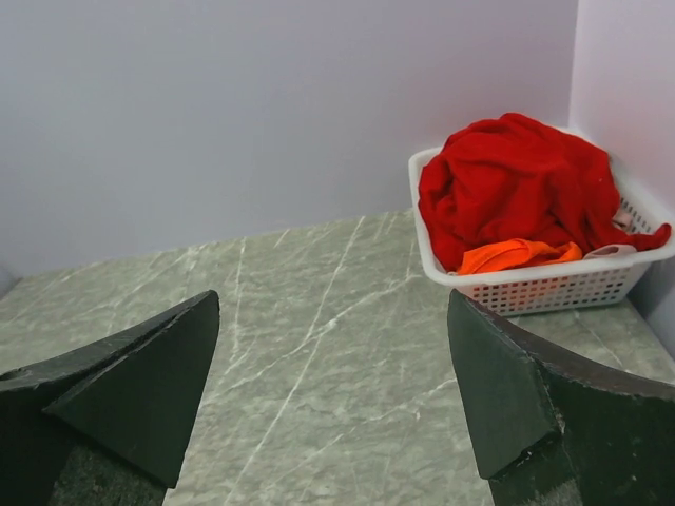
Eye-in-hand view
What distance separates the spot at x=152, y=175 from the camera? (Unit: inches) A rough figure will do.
around 30 in
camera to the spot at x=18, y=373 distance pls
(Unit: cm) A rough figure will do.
around 8 cm
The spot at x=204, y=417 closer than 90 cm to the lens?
yes
